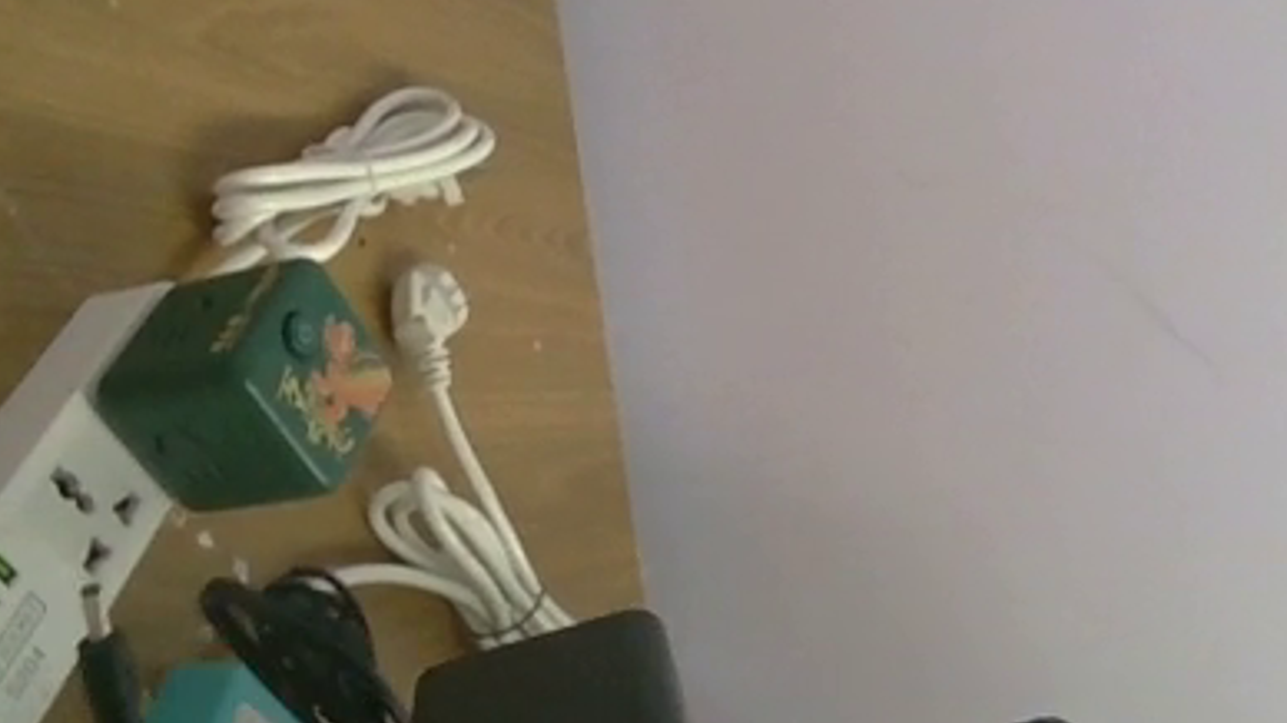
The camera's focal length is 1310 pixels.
What would you say the width of the green socket cube at (x=243, y=393) is?
(a) 7.6 centimeters (b) 3.6 centimeters (c) 1.7 centimeters (d) 16.1 centimeters
(a)
What is the distance between the camera and the green socket cube at (x=243, y=393)?
(a) 36.1 centimeters (b) 25.0 centimeters
(a)
